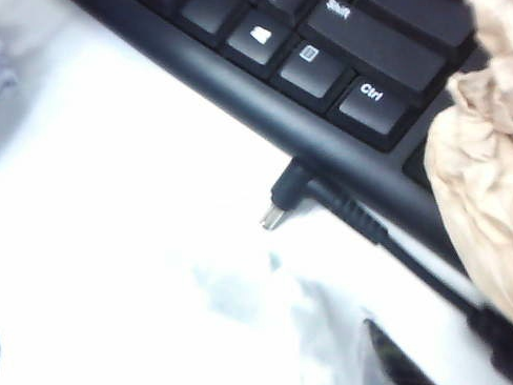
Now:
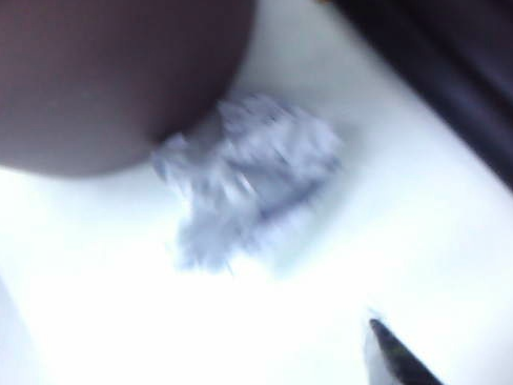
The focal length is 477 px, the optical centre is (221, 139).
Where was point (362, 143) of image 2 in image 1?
[44, 59]
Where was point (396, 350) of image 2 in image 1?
on the gripper
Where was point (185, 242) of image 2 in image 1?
out of view
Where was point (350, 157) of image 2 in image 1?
[34, 72]
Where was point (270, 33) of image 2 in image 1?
out of view
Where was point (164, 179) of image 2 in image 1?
out of view
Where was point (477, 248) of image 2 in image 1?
[137, 117]
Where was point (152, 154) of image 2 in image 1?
out of view
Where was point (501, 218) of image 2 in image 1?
[154, 90]
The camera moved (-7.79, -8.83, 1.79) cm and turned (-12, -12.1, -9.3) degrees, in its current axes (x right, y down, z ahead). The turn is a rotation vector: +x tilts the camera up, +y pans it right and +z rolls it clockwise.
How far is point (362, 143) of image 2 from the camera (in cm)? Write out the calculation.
Match in image 1: (44, 59)
Lens distortion: small
Without the rotation = (44, 59) rotated by (12, 12.1, 9.3) degrees = (167, -62)
Shift in y = -62 - 143 = -205 px
Pixels from centre = -62 - 139 = -201 px
Depth = (focal length × move down - pixels from centre × move ahead) / shift = (477 × (-8.83) - (-201) × 1.79) / (-205) = (-4211.91 - (-359.79)) / (-205) = -3852.12 / (-205) = 18.8 cm
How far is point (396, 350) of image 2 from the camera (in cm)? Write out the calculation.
Match in image 1: it moves with the camera, so can't triangulate
Depth ≈ 8.7 cm
